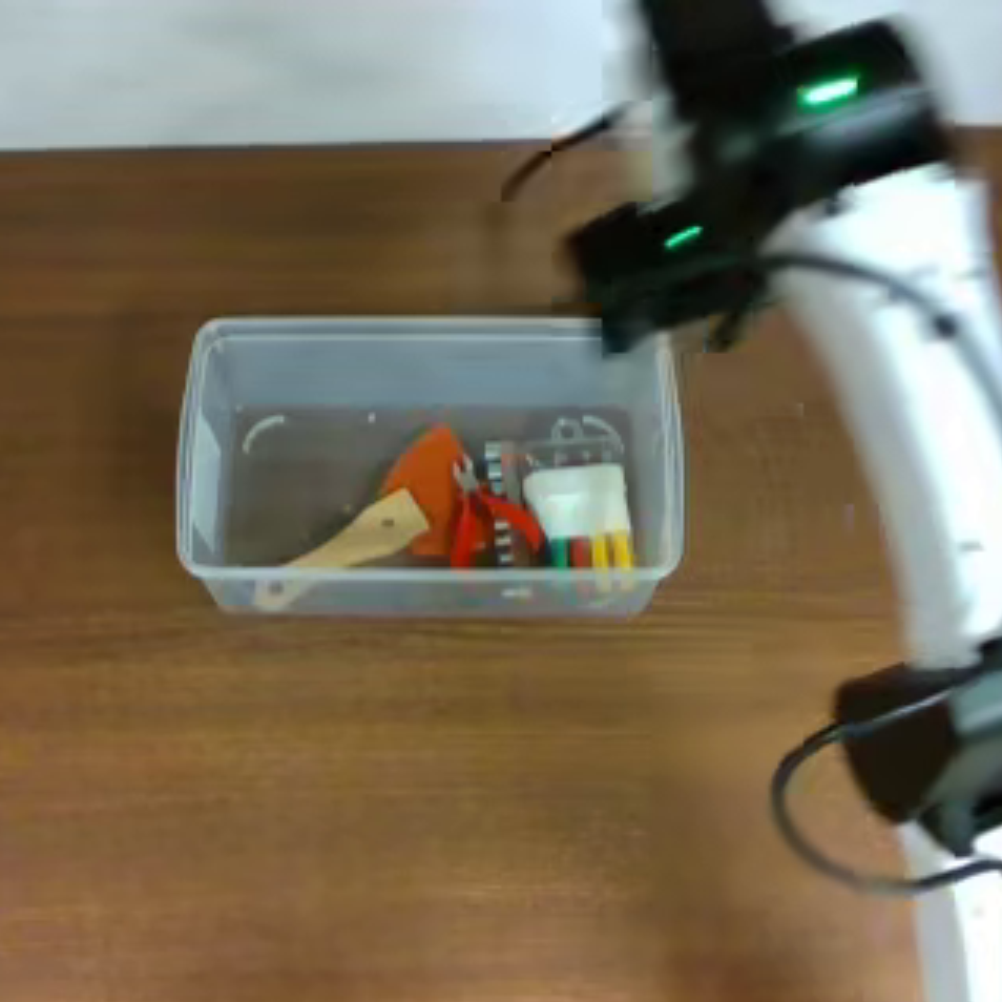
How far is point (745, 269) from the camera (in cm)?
65.3
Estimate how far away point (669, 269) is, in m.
0.701
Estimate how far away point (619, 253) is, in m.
0.722
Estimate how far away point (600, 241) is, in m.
0.722
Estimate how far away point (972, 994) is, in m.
0.625
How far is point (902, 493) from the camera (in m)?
0.548
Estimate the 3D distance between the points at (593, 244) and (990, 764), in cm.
32.6
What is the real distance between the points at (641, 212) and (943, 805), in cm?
31.5
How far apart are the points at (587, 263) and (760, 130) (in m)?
0.199
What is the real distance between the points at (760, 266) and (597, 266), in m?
0.095
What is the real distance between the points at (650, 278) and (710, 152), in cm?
14.5
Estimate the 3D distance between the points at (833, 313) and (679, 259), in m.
0.160
